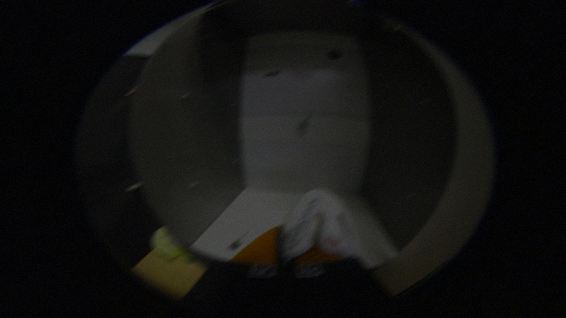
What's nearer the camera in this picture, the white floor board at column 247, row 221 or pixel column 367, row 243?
Pixel column 367, row 243.
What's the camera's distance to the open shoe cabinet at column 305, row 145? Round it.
0.34 meters.
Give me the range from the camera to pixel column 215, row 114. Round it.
0.24 meters.
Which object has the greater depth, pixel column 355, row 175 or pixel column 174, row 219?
Pixel column 355, row 175.
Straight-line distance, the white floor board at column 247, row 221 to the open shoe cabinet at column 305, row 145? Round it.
0.23 meters.
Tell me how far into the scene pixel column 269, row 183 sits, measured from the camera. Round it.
0.38 meters.
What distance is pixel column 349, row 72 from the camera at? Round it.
0.27 meters.
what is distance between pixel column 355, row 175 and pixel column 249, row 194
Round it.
0.28 meters.
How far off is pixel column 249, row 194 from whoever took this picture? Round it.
0.35 meters.
